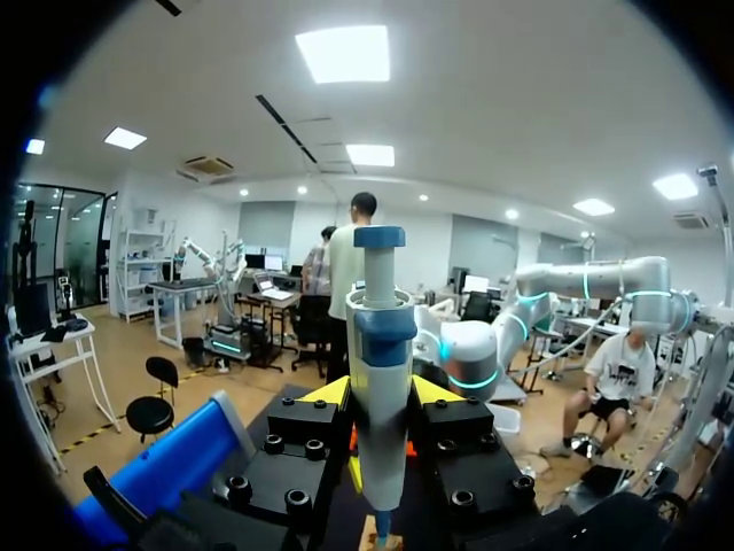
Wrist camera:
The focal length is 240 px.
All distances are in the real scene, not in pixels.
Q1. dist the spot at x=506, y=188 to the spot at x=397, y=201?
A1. about 2.31 m

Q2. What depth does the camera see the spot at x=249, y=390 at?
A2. about 1.81 m

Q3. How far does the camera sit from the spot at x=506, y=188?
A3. about 3.30 m

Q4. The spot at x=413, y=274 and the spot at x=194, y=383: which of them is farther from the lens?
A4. the spot at x=413, y=274

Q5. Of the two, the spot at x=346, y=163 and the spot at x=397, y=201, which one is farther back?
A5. the spot at x=397, y=201

